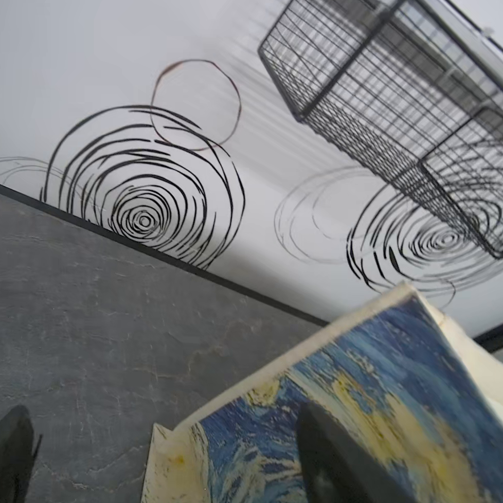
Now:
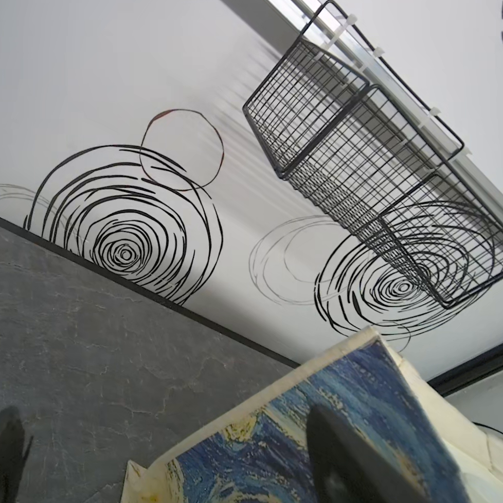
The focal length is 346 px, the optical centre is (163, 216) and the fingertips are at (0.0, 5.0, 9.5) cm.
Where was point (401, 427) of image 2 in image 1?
[441, 391]
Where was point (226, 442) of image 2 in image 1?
[249, 407]
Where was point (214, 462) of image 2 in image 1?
[237, 426]
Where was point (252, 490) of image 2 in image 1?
[276, 455]
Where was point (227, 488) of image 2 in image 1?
[250, 452]
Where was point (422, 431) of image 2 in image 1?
[466, 396]
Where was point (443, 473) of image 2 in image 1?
[492, 443]
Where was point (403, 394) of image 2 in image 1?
[444, 355]
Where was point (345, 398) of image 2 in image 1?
[376, 360]
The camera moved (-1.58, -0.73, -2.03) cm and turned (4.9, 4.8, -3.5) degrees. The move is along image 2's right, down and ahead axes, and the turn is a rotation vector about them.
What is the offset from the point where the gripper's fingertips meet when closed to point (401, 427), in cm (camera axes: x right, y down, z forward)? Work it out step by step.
In image 1: (441, 391)
Lens distortion: small
Corrected for the turn = (441, 391) rotated by (-4.9, -4.8, 3.5) degrees = (397, 434)
Disparity in y = 434 - 427 = 7 px, too small to triangulate
Depth ≈ 19.6 cm
Right of the camera ≈ 13.6 cm
Down from the camera ≈ 11.2 cm
From the fingertips = (right, down, depth) - fingertips = (13.6, 11.2, 19.6) - (0.0, 5.0, 9.5) = (13.6, 6.2, 10.1) cm
If I closed now, would that point be between the fingertips? no
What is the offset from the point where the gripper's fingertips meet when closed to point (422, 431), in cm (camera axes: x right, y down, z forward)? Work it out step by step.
In image 1: (466, 396)
Lens distortion: small
Corrected for the turn = (466, 396) rotated by (-4.9, -4.8, 3.5) degrees = (420, 439)
Disparity in y = 439 - 431 = 8 px, too small to triangulate
Depth ≈ 18.7 cm
Right of the camera ≈ 14.1 cm
Down from the camera ≈ 10.9 cm
From the fingertips = (right, down, depth) - fingertips = (14.1, 10.9, 18.7) - (0.0, 5.0, 9.5) = (14.1, 5.9, 9.2) cm
If I closed now, would that point be between the fingertips? no
